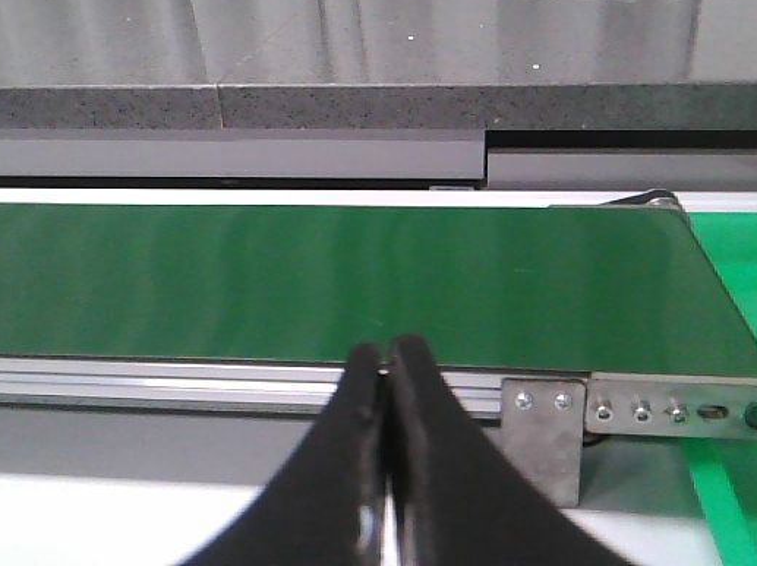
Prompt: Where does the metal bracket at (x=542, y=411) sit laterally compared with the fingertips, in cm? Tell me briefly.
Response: About 6.3 centimetres to the right.

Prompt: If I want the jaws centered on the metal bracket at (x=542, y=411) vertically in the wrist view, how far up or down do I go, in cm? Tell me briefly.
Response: Move 11.2 centimetres down.

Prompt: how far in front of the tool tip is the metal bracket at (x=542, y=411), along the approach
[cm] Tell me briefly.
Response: Approximately 14.3 centimetres.

